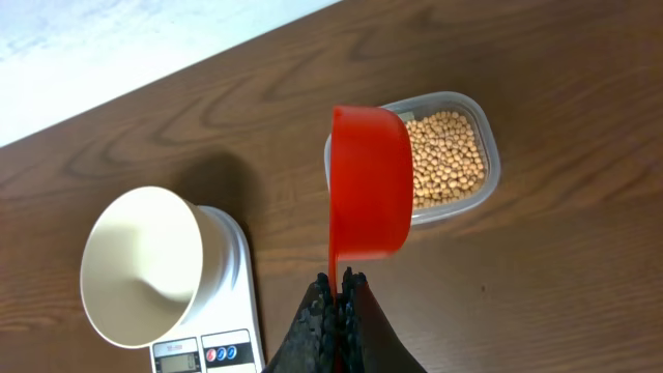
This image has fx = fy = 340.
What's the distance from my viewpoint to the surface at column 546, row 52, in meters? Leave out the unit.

0.374

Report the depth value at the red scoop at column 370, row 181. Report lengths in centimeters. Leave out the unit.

9.5

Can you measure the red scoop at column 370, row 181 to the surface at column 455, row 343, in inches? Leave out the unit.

12.4

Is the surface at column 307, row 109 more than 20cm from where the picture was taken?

yes

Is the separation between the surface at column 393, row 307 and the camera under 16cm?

no

